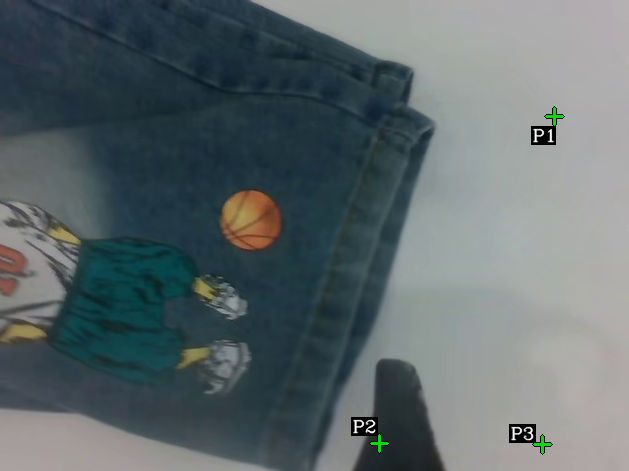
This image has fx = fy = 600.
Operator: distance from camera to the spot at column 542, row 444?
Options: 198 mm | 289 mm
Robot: 289 mm
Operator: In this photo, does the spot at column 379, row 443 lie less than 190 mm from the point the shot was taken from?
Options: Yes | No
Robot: Yes
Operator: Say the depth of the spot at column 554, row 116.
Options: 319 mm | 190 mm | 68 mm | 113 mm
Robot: 319 mm
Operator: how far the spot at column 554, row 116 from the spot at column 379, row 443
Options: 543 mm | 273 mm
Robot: 273 mm
